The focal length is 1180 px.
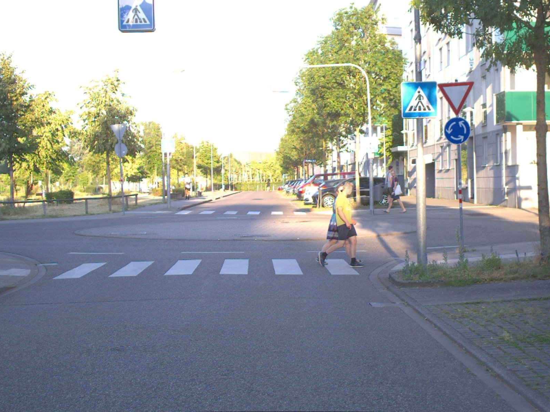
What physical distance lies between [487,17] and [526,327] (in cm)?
643

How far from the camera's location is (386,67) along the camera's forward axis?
5241 centimetres

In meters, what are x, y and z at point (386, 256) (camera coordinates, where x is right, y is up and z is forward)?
(2.48, -1.11, 26.09)

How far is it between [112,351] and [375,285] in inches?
335

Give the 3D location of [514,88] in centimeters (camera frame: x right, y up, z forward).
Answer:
(1010, 492, 4973)

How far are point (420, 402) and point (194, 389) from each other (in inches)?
68.9

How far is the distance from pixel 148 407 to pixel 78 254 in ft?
66.4

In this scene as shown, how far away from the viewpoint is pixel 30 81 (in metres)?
48.3

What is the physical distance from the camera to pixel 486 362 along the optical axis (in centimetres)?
1041

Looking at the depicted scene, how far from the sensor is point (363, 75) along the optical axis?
55349 mm

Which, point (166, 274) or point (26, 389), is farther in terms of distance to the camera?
point (166, 274)

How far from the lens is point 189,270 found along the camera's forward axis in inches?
861

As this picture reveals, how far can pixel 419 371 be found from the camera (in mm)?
9895

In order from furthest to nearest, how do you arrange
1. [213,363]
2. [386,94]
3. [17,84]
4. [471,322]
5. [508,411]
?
[386,94] → [17,84] → [471,322] → [213,363] → [508,411]

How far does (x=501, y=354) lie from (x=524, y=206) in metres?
38.5

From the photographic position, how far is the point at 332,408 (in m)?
8.24

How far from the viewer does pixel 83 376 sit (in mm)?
9674

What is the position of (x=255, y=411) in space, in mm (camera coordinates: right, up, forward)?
(-136, -1423, 8193)

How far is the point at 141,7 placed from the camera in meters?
26.4

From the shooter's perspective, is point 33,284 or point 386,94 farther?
point 386,94

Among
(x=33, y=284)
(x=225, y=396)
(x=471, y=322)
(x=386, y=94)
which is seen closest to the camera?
(x=225, y=396)

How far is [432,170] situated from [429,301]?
205 feet

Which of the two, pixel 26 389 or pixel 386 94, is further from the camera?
pixel 386 94
